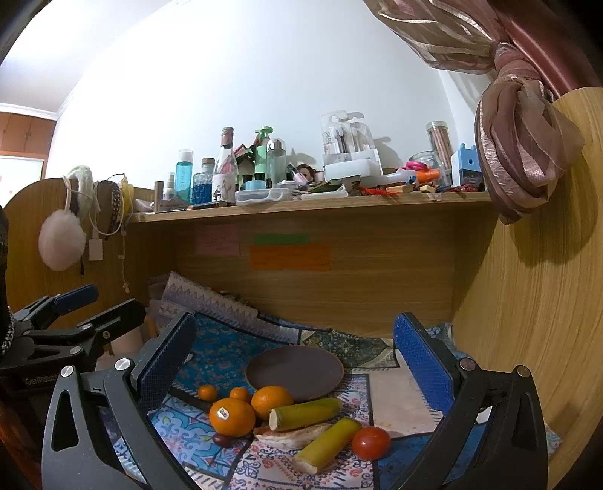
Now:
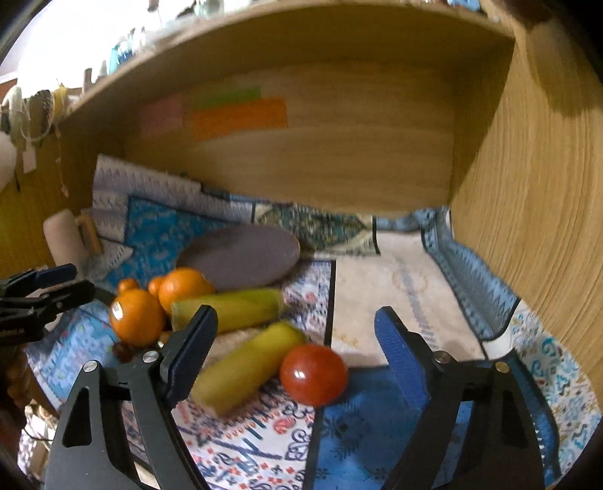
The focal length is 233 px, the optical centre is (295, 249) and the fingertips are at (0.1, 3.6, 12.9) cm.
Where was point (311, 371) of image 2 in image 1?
[372, 440]
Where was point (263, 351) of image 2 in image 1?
[338, 434]
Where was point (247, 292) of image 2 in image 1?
[320, 400]
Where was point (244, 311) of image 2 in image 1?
[320, 412]
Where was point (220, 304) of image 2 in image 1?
[305, 410]
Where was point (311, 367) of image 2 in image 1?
[372, 438]
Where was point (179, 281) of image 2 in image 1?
[273, 395]
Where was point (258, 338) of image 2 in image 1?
[334, 427]
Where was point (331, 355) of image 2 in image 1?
[381, 431]
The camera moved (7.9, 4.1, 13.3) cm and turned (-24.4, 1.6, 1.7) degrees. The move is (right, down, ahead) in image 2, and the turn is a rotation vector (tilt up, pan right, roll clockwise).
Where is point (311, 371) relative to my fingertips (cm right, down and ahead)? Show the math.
Same point in image 1: (372, 440)
Lens distortion: too large to triangulate
Depth ~ 13.7 cm
Right of the camera ~ 1.0 cm
Down from the camera ~ 7.9 cm
From the fingertips = (right, down, depth) - fingertips = (1.0, 7.9, 13.7) - (0.1, 3.6, 12.9) = (0.9, 4.3, 0.8) cm
Between the fingers? no
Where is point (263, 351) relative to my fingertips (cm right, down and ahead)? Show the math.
Same point in image 1: (338, 434)
Lens distortion: too large to triangulate
Depth ~ 16.9 cm
Right of the camera ~ -2.5 cm
Down from the camera ~ 8.0 cm
From the fingertips = (right, down, depth) - fingertips = (-2.5, 8.0, 16.9) - (0.1, 3.6, 12.9) = (-2.6, 4.4, 4.0) cm
Between the fingers? no
